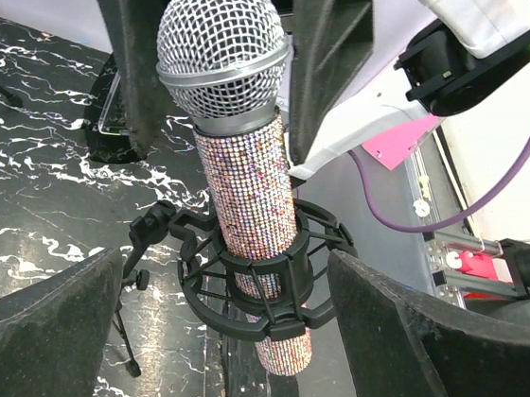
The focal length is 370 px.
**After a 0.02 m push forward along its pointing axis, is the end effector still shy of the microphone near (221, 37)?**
Yes.

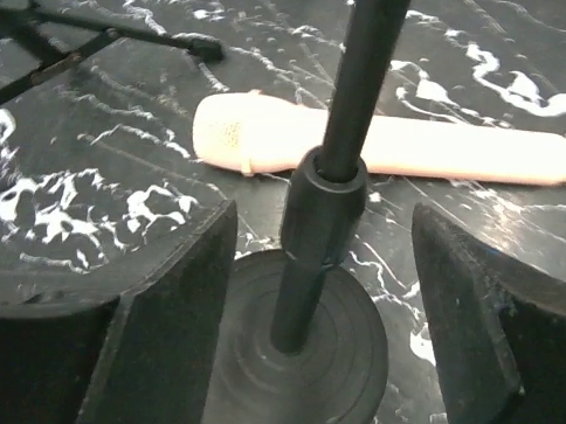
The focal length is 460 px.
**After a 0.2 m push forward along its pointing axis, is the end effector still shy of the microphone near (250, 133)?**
No.

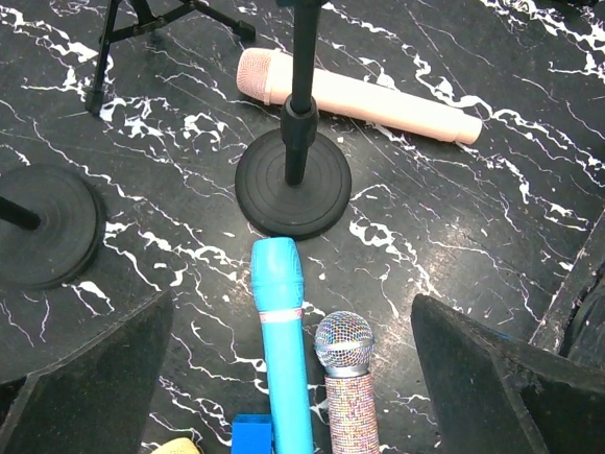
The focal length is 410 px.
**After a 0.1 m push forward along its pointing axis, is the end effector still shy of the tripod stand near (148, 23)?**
Yes.

